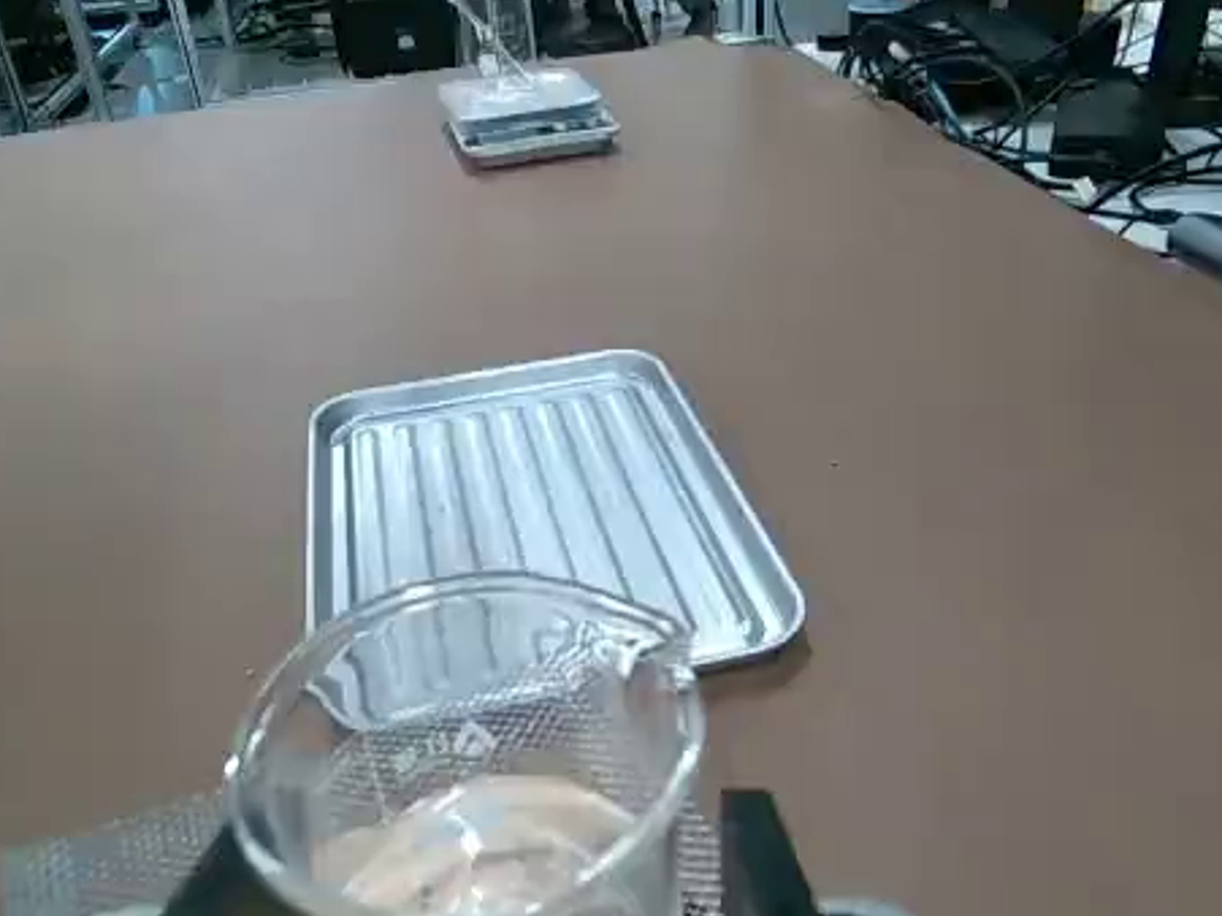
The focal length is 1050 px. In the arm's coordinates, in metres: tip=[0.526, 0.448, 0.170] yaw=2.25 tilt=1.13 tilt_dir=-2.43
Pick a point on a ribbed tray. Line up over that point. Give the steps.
Ribbed tray: at (573, 467)
Spot straight below the gripper: (515, 820)
Gap right in the image ≈ -0.004 m
Gap up in the image ≈ 0.336 m
Image right, in the arm's axes = (cos(yaw), sin(yaw)) = (cos(2.25), sin(2.25)) = (-0.628, 0.778)
Image up, in the arm's axes = (-sin(yaw), cos(yaw)) = (-0.778, -0.628)
Move = gap right * image right + gap up * image up = -0.004 * (-0.628, 0.778) + 0.336 * (-0.778, -0.628) = (-0.259, -0.214) m
Goal = tip + move = (0.526, 0.448) + (-0.259, -0.214) = (0.267, 0.234) m
Length of the move = sqrt((-0.259)^2 + (-0.214)^2) = 0.336 m
Lined up to begin with (within 0.02 m)? 0.336 >= 0.02, so no
